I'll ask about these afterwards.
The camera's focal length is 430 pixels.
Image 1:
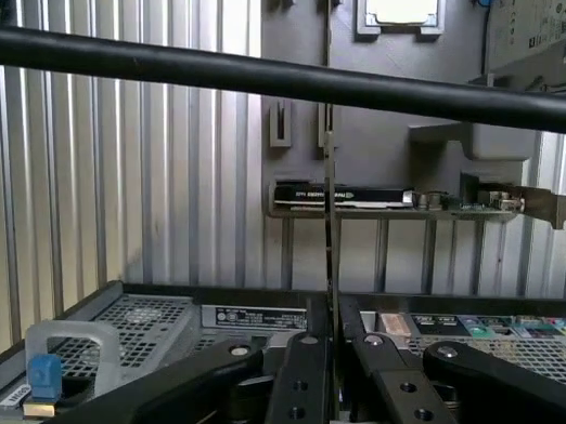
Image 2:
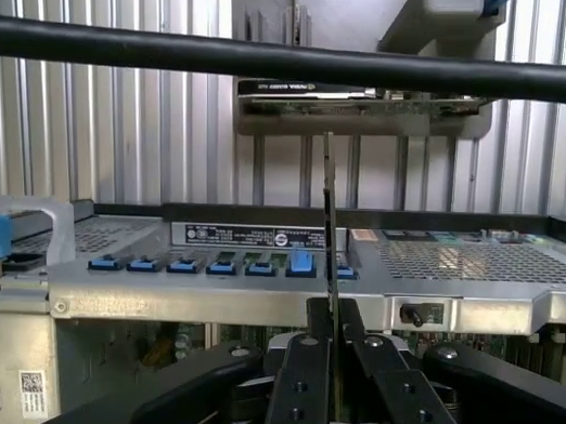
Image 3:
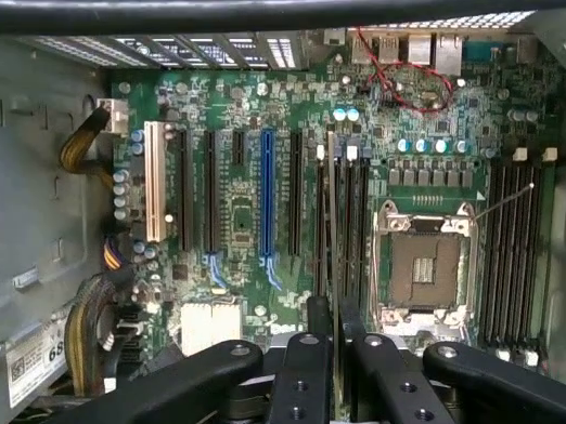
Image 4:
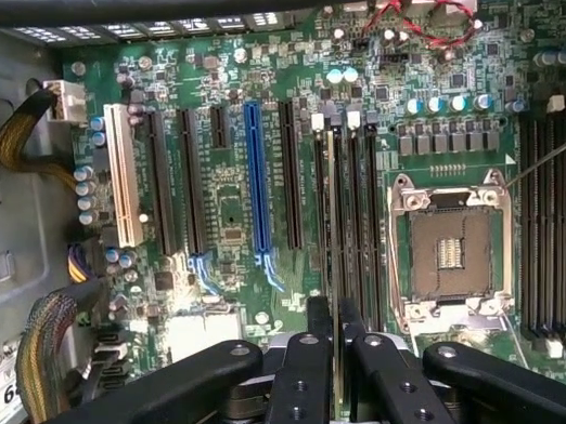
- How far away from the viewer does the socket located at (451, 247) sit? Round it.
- 26 centimeters
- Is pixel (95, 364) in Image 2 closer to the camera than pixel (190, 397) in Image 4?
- Nope
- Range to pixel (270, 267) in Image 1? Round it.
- 37 centimeters
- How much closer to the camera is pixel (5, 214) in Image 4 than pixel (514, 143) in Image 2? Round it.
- 12 centimeters
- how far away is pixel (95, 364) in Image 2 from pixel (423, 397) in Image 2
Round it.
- 22 centimeters
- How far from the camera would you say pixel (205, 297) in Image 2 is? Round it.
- 20 centimeters
